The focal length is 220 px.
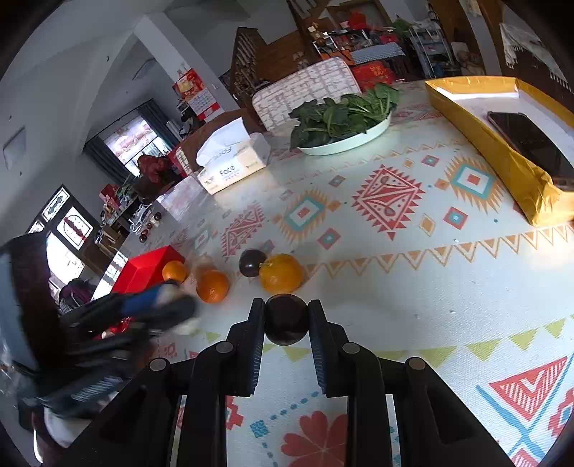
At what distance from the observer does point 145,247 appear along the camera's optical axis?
0.526m

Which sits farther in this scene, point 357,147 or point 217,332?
point 357,147

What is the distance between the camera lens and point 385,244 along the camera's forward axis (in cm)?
15.9

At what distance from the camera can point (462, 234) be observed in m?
0.123

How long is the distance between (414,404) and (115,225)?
16.731ft

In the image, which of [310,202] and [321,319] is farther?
[310,202]

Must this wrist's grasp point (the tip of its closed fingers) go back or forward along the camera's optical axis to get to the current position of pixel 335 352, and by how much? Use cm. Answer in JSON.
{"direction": "back", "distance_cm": 5.3}

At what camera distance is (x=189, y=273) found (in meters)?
0.292

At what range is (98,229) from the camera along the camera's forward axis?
12.294ft

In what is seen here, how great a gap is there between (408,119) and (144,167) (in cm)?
393.5

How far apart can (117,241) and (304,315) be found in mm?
4813

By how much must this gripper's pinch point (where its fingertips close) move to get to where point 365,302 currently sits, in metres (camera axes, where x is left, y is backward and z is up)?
(-0.055, -0.010, 0.000)

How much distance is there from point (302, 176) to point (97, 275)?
202.81 inches

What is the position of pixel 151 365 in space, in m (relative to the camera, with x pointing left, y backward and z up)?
(0.049, -0.062, -0.043)

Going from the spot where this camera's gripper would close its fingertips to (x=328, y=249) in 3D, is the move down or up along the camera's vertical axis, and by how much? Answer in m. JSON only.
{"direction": "up", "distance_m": 0.035}

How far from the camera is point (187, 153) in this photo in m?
0.961

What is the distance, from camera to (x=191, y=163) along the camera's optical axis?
0.983 m

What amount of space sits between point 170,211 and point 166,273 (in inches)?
15.75

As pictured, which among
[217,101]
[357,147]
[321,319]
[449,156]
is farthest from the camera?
[217,101]

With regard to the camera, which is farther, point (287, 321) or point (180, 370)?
point (287, 321)

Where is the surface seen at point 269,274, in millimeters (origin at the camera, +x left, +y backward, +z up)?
(10, -167, -20)

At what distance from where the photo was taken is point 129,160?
15.323 ft

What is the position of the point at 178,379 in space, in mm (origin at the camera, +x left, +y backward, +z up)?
(38, -62, -47)

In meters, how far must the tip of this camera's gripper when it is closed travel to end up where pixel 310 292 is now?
0.044

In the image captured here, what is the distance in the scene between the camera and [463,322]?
3.63 inches

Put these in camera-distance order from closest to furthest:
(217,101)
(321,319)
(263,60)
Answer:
(321,319) → (217,101) → (263,60)

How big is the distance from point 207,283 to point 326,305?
11.7 cm
